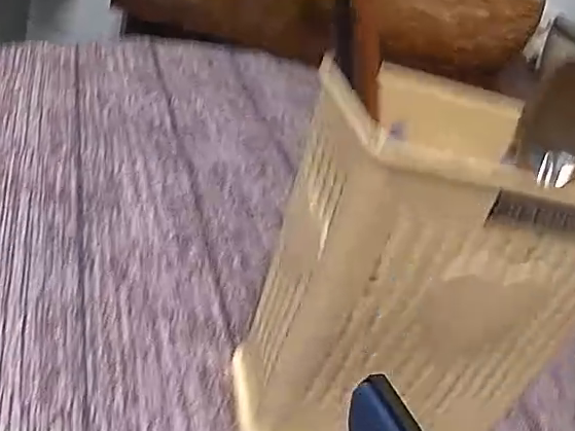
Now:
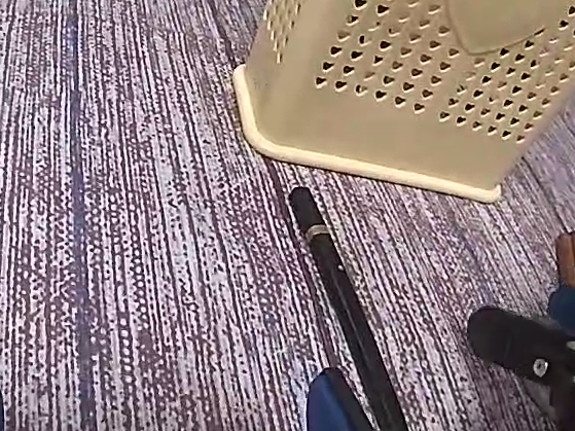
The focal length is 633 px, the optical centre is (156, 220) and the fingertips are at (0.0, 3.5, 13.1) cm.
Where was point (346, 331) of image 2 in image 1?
out of view
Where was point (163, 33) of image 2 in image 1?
[166, 317]
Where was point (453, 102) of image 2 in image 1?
[435, 389]
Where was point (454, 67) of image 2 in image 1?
[436, 363]
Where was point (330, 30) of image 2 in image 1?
[316, 351]
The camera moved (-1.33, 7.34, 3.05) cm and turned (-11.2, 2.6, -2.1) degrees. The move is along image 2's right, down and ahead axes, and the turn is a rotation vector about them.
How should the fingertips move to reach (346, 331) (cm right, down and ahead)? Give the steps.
Same point in image 1: out of view, so can't triangulate
Estimated depth ≈ 19.0 cm
Right of the camera ≈ 6.0 cm
Down from the camera ≈ 3.5 cm
From the fingertips = (right, down, depth) − fingertips = (6.0, 3.5, 19.0) − (0.0, 3.5, 13.1) = (6.0, 0.0, 5.9) cm
Between the fingers? no
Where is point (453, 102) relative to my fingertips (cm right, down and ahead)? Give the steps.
Same point in image 1: (435, 389)
Lens distortion: too large to triangulate
Estimated depth ≈ 22.4 cm
Right of the camera ≈ 11.6 cm
Down from the camera ≈ -4.6 cm
From the fingertips = (right, down, depth) − fingertips = (11.6, -4.6, 22.4) − (0.0, 3.5, 13.1) = (11.6, -8.1, 9.3) cm
Between the fingers? no
